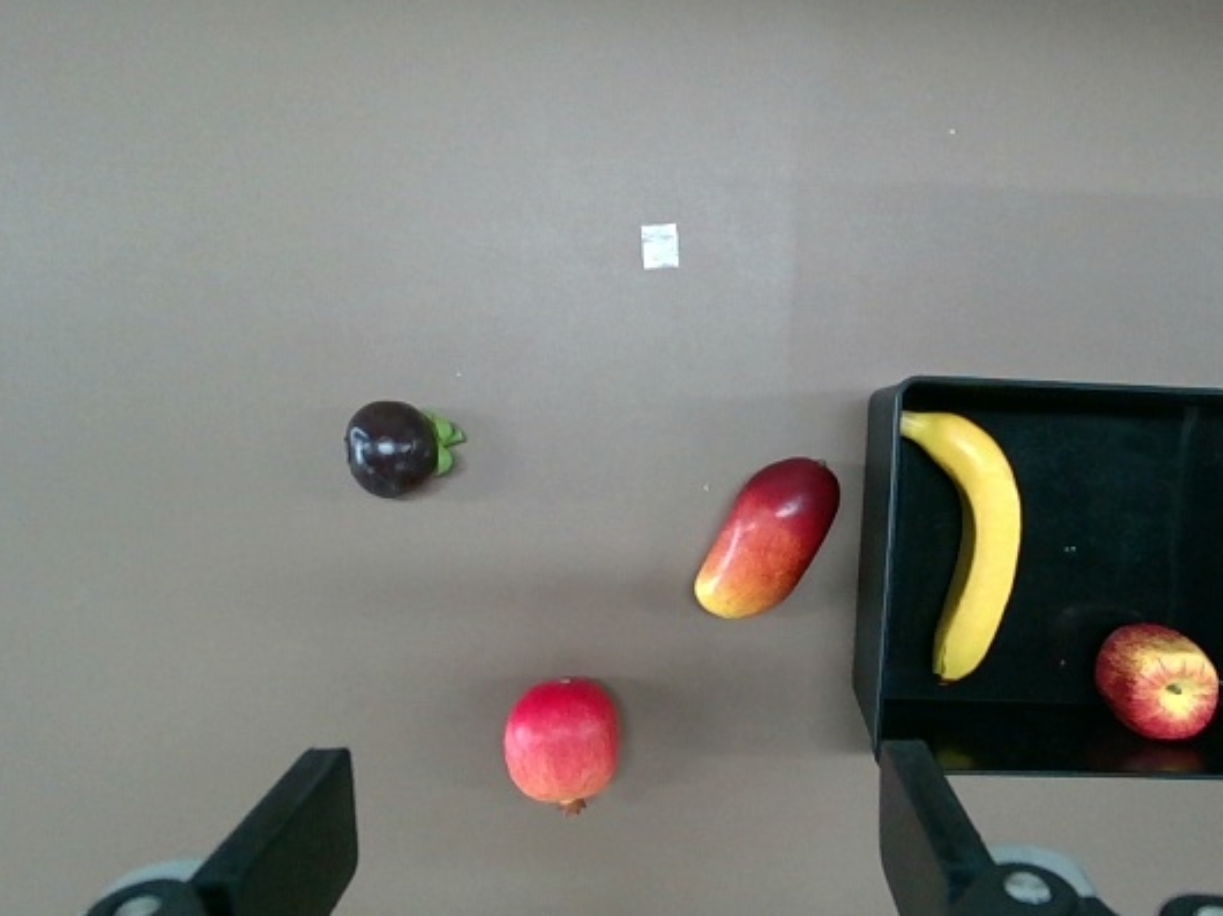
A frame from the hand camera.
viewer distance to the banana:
58.8 centimeters
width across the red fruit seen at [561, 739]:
7.2 centimeters
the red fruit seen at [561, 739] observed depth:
56.3 centimeters
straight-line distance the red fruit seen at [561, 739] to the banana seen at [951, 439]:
31.7 centimeters
